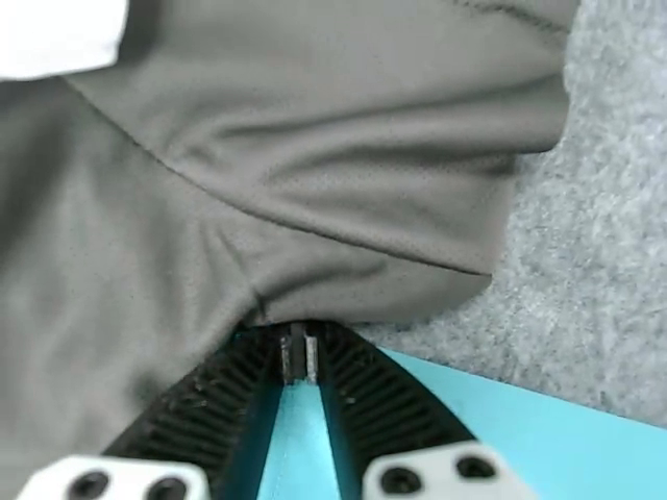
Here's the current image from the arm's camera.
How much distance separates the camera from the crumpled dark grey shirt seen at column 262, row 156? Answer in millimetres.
Approximately 129 millimetres.
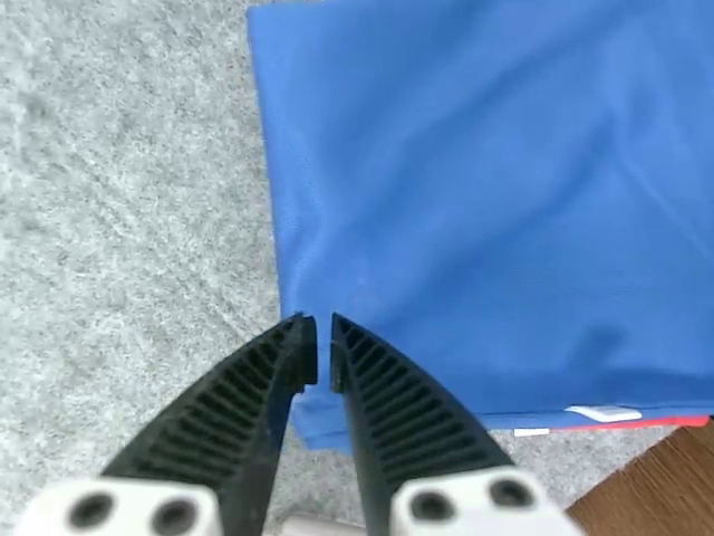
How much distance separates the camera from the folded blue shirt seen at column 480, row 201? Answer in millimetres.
Approximately 168 millimetres.
